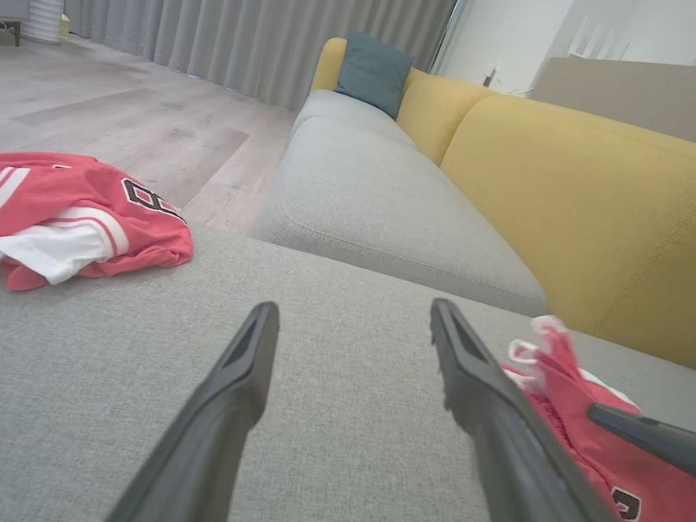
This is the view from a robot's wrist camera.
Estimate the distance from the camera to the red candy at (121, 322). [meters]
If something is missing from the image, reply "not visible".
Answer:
not visible
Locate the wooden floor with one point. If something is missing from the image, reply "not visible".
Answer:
(46, 97)
